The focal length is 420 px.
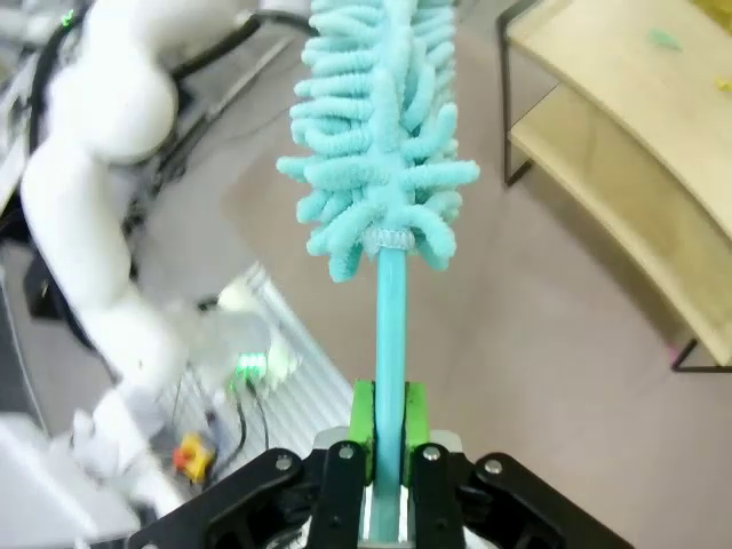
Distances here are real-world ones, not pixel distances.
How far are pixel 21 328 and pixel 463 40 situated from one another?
2.195 meters

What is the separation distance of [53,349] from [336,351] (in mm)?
1434

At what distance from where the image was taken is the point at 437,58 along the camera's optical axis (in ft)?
0.455

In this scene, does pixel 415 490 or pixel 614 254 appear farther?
pixel 614 254

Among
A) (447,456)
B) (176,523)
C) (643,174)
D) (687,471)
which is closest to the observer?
(176,523)

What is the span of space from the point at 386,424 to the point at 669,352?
0.537 metres

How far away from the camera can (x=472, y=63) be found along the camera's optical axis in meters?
0.649

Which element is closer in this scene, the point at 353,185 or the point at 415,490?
the point at 415,490

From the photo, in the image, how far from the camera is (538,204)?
57.7 cm

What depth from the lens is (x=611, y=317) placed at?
0.509 m

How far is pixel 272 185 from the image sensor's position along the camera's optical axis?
2.650 ft

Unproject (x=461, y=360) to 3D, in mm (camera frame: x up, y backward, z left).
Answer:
(-110, -601, -153)

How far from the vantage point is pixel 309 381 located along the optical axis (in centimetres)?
71.9

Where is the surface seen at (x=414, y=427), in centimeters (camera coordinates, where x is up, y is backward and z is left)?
(-4.5, -12.8, -1.8)

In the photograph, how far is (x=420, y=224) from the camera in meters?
0.132

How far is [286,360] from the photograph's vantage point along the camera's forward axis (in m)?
0.744

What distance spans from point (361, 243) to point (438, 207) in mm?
28

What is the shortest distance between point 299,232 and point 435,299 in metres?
0.285

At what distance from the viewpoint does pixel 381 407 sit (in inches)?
5.33

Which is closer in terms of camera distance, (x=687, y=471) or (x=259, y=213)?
(x=687, y=471)

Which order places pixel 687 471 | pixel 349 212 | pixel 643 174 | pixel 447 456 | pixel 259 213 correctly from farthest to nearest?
pixel 259 213 > pixel 643 174 > pixel 687 471 > pixel 349 212 > pixel 447 456

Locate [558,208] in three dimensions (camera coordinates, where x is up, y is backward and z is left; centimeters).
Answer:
(11.5, -56.2, -29.6)

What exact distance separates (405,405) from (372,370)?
1.728 ft
